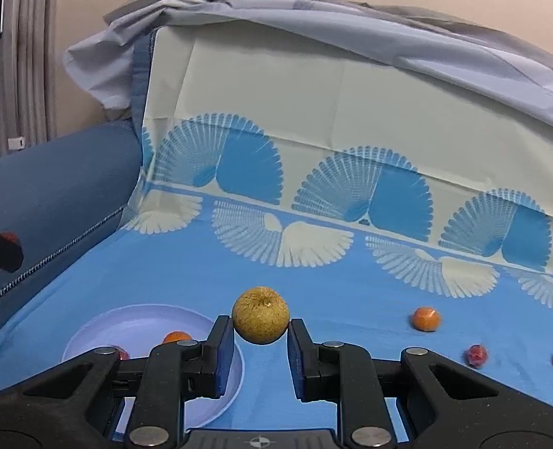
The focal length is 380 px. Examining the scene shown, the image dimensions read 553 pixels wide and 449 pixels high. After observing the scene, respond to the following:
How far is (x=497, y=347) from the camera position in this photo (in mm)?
469

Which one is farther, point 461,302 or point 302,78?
point 302,78

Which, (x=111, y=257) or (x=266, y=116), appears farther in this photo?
(x=266, y=116)

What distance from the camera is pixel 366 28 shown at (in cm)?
62.7

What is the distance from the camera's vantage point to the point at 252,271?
0.604 metres

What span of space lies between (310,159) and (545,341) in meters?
0.544

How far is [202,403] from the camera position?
353mm

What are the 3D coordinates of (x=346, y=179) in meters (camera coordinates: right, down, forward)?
(0.135, -0.088, 0.720)

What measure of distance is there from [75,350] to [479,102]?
783 mm

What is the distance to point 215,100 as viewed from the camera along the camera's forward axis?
0.722 m

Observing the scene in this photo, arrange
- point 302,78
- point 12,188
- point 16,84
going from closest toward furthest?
point 12,188 < point 302,78 < point 16,84

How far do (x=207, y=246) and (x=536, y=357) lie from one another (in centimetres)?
57.9

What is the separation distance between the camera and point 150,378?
2.98 inches

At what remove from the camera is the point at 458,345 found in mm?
474

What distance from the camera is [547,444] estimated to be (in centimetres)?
4.4

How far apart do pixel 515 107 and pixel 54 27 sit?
4.095 feet

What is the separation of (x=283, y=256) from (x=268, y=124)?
25.8 centimetres

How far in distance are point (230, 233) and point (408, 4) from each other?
2.163 feet

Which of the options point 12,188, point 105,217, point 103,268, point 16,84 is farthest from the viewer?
point 16,84

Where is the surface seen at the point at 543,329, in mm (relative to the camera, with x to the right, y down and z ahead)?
(456, 172, 507)

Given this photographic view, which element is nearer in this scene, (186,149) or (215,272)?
(215,272)

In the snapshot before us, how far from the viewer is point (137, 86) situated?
2.462ft

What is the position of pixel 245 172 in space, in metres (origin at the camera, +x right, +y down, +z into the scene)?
(-0.060, -0.103, 0.740)
